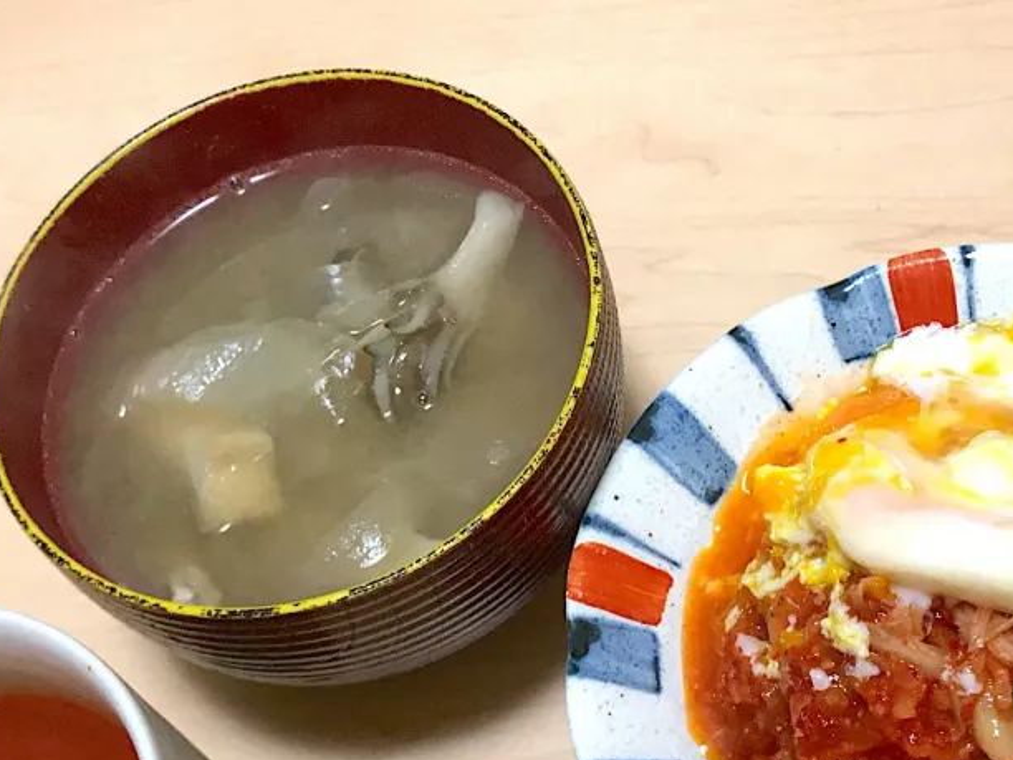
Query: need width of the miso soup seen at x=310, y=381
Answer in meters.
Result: 0.104
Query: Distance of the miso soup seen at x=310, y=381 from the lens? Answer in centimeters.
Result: 35.1
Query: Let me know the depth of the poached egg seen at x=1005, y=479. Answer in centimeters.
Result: 31.9
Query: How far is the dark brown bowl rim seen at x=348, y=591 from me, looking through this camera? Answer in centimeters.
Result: 30.3
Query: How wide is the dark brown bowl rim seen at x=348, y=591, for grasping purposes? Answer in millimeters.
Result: 105
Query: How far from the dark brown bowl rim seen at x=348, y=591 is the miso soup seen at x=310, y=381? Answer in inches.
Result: 2.5
